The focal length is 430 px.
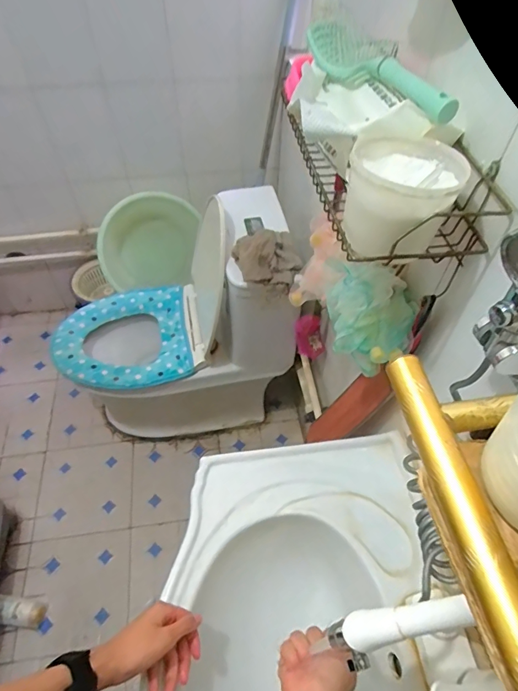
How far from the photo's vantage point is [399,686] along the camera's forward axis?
54.4cm

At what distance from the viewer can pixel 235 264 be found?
1.03 metres

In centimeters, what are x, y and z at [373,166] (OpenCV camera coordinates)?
(12.2, -19.1, 45.8)

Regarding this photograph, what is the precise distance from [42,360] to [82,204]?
2.141ft

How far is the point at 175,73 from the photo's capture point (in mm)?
1300

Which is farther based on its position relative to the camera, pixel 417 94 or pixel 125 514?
pixel 125 514

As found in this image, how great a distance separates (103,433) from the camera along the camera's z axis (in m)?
1.57

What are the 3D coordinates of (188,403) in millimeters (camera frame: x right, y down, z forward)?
(-253, 209, 1545)

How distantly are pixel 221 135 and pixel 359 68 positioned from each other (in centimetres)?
114.4

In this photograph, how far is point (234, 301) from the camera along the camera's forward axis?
3.259 feet

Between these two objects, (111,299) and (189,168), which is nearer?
(111,299)

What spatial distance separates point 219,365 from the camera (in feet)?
4.11

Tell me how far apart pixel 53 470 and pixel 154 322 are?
0.64 metres

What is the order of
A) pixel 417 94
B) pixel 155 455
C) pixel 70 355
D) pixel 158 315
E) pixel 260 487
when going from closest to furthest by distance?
pixel 417 94
pixel 260 487
pixel 70 355
pixel 158 315
pixel 155 455

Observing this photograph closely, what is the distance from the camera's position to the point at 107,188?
61.05 inches

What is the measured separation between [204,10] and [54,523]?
63.09 inches

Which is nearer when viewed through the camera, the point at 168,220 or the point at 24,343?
the point at 168,220

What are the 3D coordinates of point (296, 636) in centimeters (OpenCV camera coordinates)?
(4.2, 33.1, 49.0)

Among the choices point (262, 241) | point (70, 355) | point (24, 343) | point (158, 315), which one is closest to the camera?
point (262, 241)

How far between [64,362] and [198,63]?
990 millimetres

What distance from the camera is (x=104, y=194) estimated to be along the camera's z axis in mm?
1569

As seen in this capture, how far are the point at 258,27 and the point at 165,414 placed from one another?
4.235 feet

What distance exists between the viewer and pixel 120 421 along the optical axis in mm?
1577
